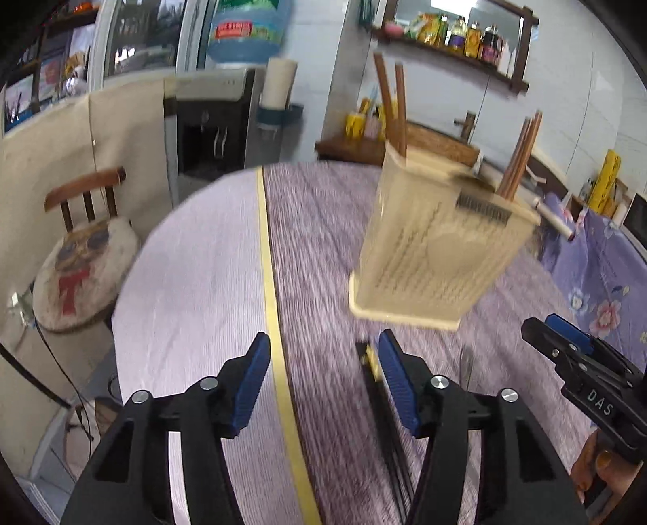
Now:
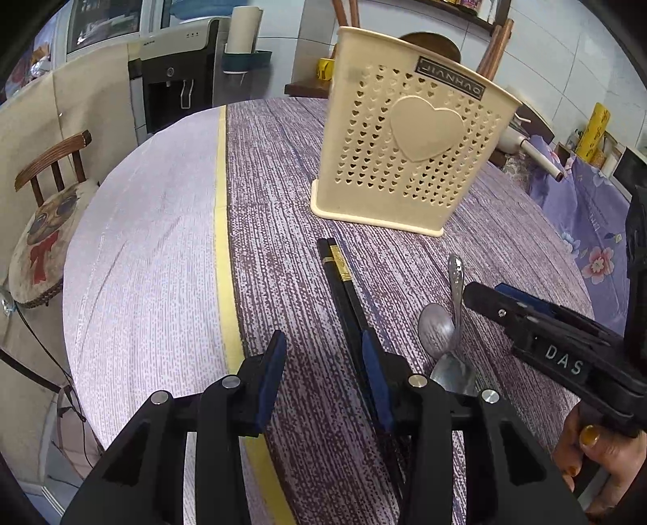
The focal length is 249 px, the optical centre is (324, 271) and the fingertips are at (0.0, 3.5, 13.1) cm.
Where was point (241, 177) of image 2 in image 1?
[285, 266]
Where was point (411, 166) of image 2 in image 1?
[439, 279]
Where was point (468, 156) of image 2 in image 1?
[489, 268]
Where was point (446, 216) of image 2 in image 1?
[463, 310]
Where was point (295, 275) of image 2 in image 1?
[338, 371]
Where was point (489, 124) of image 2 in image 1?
[511, 242]
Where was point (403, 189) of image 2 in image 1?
[430, 294]
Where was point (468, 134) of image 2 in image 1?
[491, 252]
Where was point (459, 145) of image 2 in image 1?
[483, 261]
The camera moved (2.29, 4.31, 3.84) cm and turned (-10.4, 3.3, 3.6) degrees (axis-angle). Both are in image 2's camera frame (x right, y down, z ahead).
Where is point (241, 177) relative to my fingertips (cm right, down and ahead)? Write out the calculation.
In image 1: (285, 266)
Lens distortion: too large to triangulate
Estimated depth ≈ 22.6 cm
Right of the camera ≈ -8.3 cm
Down from the camera ≈ -9.4 cm
From the fingertips = (right, down, depth) - fingertips = (-8.3, -9.4, 22.6) - (0.0, 3.5, 13.1) = (-8.3, -12.9, 9.5) cm
Between the fingers? no
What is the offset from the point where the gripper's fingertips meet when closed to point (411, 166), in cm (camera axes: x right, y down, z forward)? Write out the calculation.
In image 1: (439, 279)
Lens distortion: too large to triangulate
Estimated depth ≈ 16.5 cm
Right of the camera ≈ 6.5 cm
Down from the camera ≈ -7.8 cm
From the fingertips = (right, down, depth) - fingertips = (6.5, -7.8, 16.5) - (0.0, 3.5, 13.1) = (6.5, -11.3, 3.4) cm
Between the fingers? no
